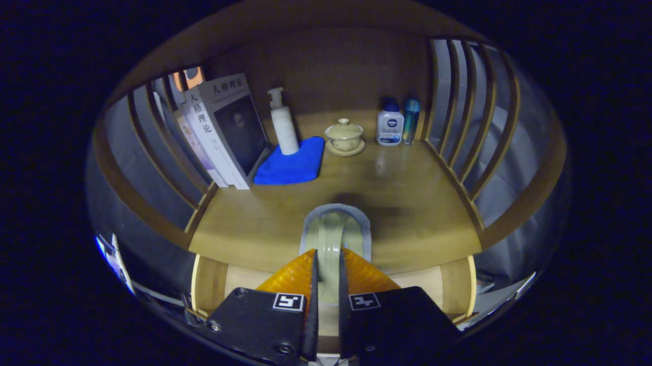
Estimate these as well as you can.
What's the distance to the saucer @ (347,153) from the camera position (millimetres)? Roughly is fine.
345 millimeters.
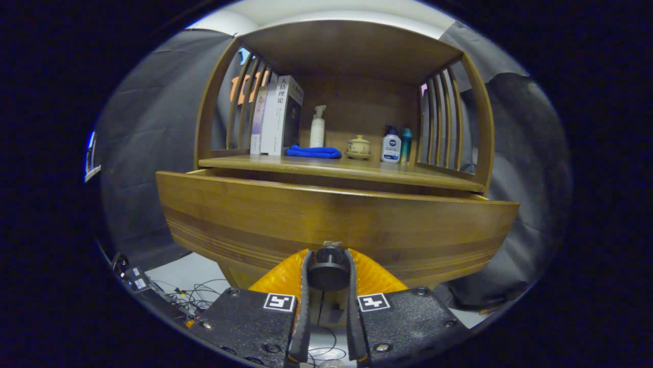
What's the distance to the folded blue cloth @ (313,152) from the camera position (millimetres)? Roughly is fine.
414 millimeters.
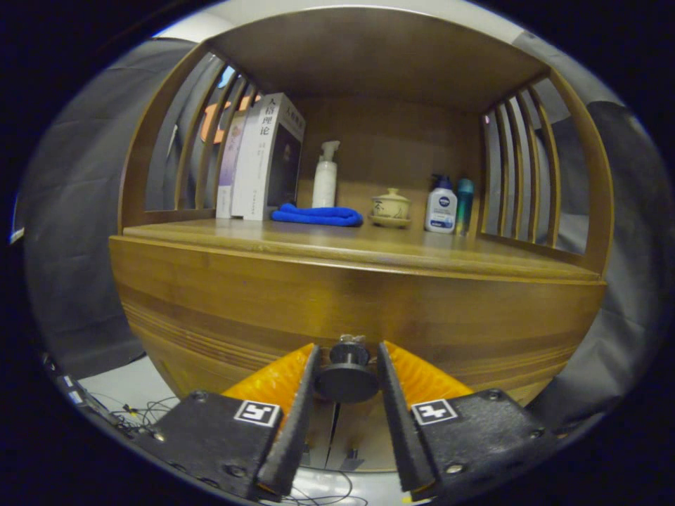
What's the distance to the countertop stand upright books @ (262,158) from the camera position (millimetres)? Roughly is fine.
321 millimeters.
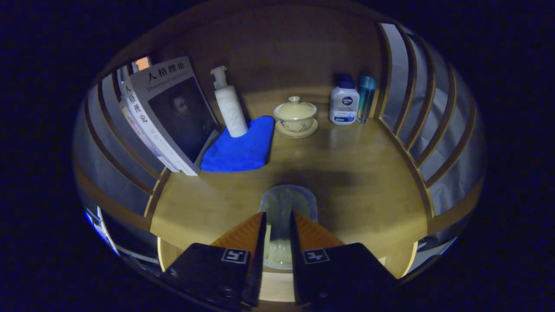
What's the distance to the desk @ (356,173) from the camera position (millimetres)? Roughly is fine.
201 millimeters.
